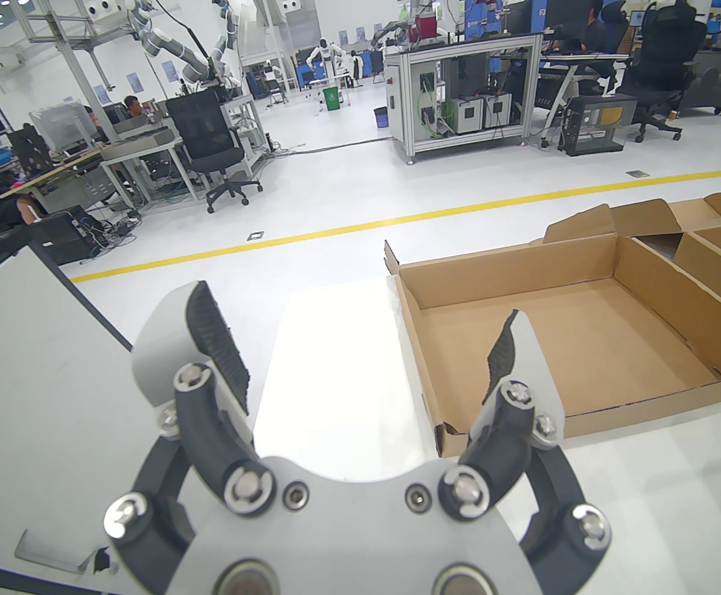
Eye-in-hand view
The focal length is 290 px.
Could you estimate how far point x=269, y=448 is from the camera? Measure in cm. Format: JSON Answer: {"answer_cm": 30.9}
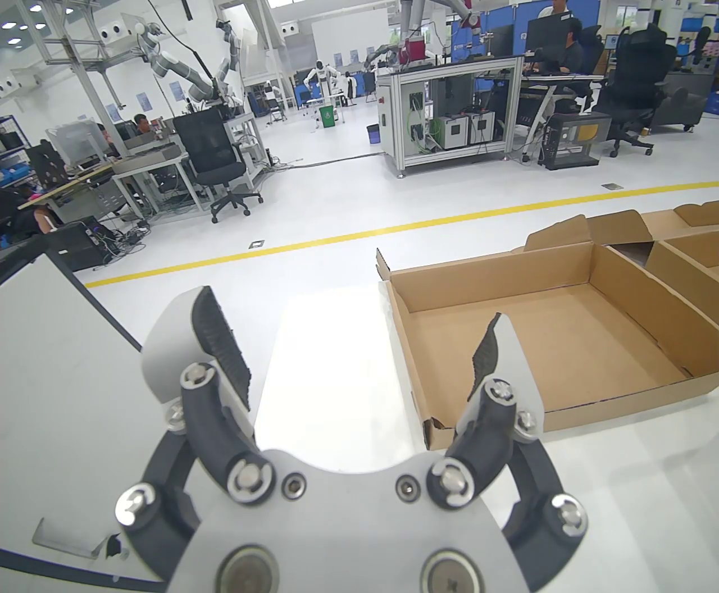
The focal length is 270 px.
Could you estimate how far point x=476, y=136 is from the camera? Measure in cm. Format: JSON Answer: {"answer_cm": 283.1}
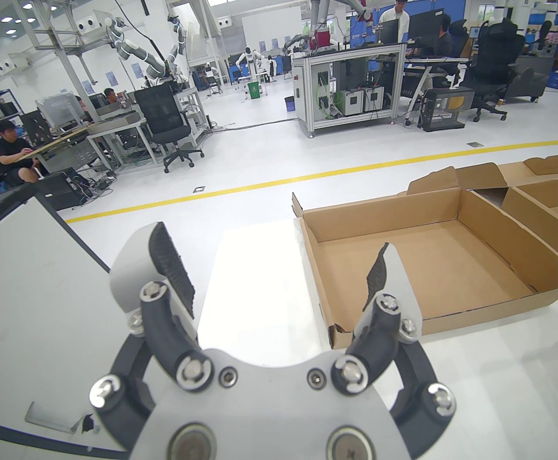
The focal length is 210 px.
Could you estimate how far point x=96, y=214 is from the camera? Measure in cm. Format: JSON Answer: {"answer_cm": 232.3}
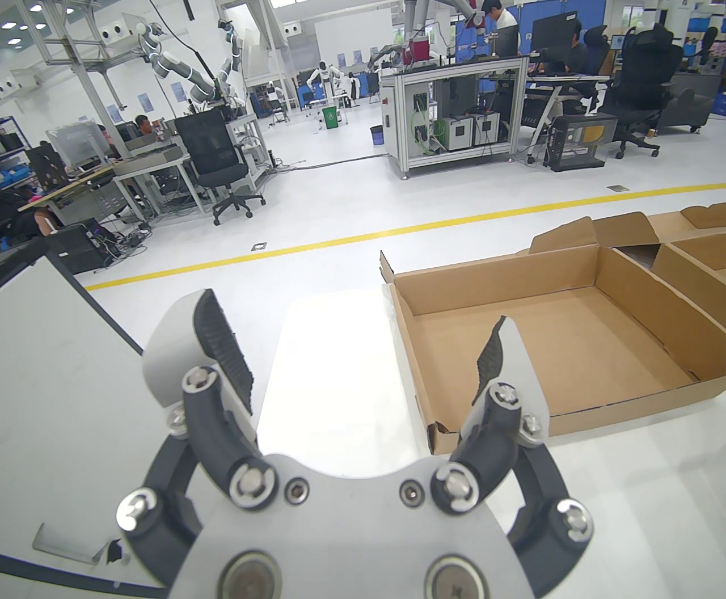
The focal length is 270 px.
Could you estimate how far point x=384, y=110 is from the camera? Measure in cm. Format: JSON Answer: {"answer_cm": 297.9}
